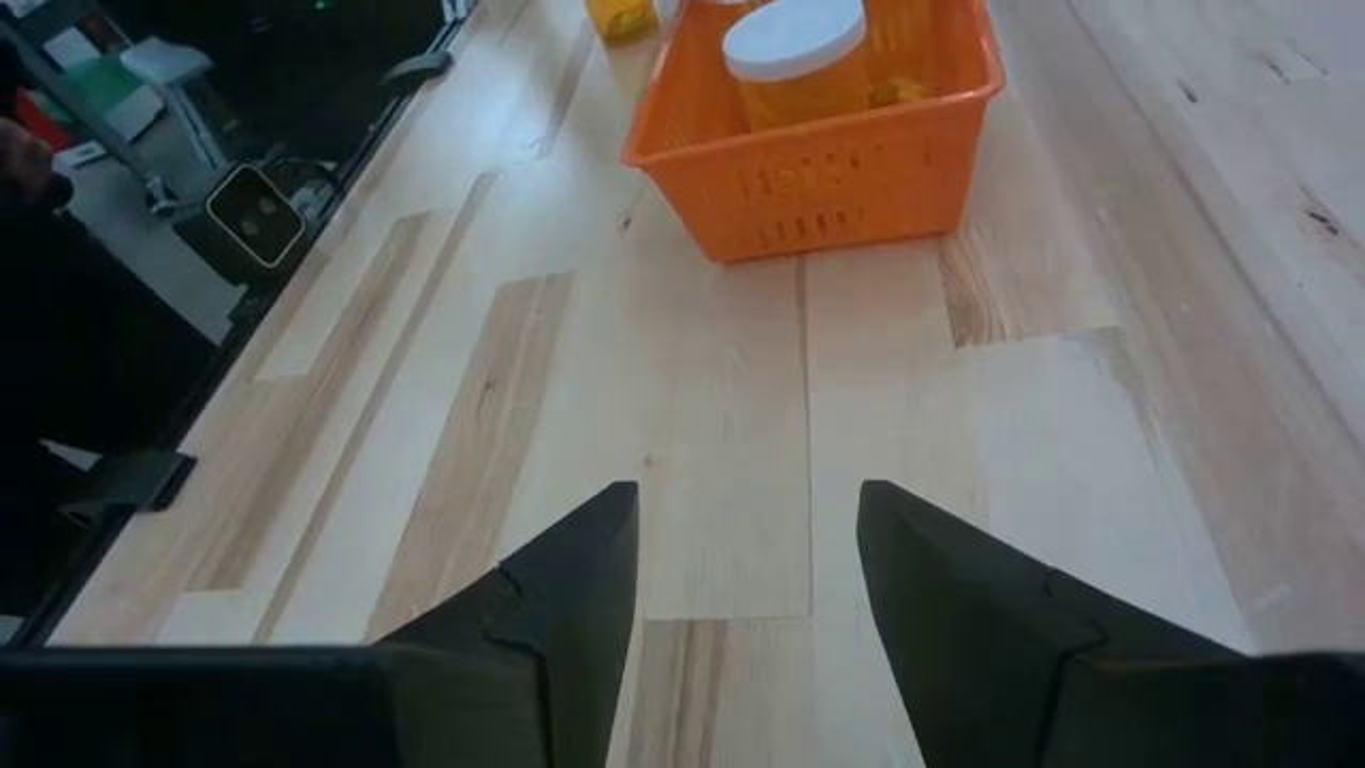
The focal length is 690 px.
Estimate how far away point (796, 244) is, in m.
0.250
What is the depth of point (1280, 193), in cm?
20.8
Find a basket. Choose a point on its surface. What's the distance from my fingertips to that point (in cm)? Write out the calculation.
Where the fingertips would meet: at (754, 505), depth ~ 10.9 cm
Basket: at (845, 180), depth ~ 22.2 cm
Ahead = object depth - fingertip depth = 22.2 - 10.9 = 11.3 cm
Right of the fingertips ~ 4.0 cm
Down from the fingertips ~ -8.5 cm
Total distance = sqrt(ahead**2 + right**2 + down**2) = sqrt(11.3**2 + 4.0**2 + (-8.5)**2) = 14.7 cm
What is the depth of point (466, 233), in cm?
34.2
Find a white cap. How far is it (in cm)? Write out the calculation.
Pixel: (798, 33)
Edge pixels: (724, 40), (862, 40)
Size in pixels = 862 - 724 = 138 px
True size ~ 4.4 cm
Depth = focal length * true size / size in pixels = 690 * 4.4 / 138 = 22.0 cm
